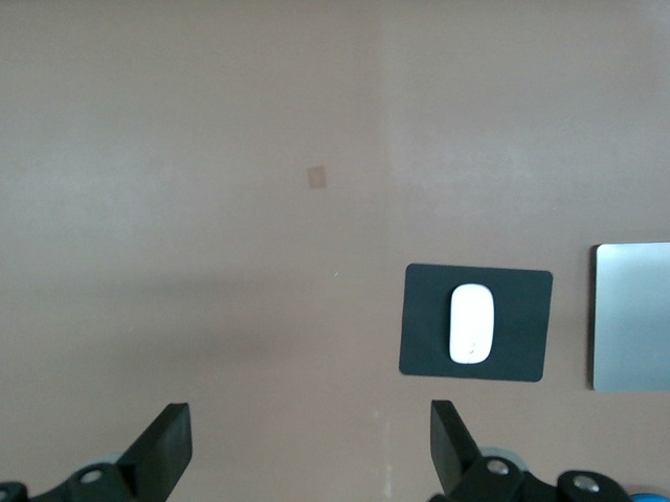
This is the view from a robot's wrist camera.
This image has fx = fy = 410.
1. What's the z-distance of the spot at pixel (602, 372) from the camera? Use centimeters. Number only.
57.2
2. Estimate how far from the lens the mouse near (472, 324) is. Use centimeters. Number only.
55.5
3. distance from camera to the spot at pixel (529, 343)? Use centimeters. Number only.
57.7
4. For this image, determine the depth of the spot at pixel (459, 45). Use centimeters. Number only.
53.9
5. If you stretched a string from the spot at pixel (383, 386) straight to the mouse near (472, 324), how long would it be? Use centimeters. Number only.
15.5
